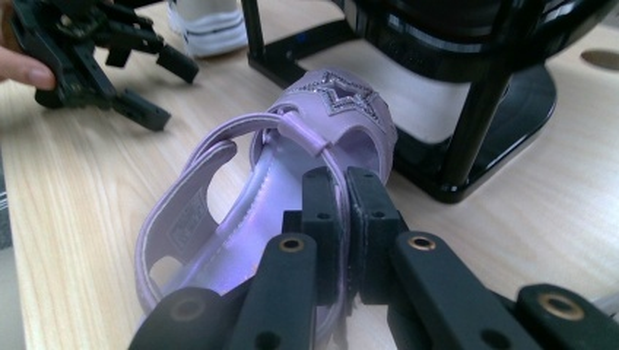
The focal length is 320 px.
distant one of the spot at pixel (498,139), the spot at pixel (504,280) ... the spot at pixel (498,139)
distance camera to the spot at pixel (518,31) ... 0.132 meters
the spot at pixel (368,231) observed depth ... 0.079 meters
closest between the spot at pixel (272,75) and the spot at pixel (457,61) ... the spot at pixel (457,61)
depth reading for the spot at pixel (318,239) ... 0.079 meters
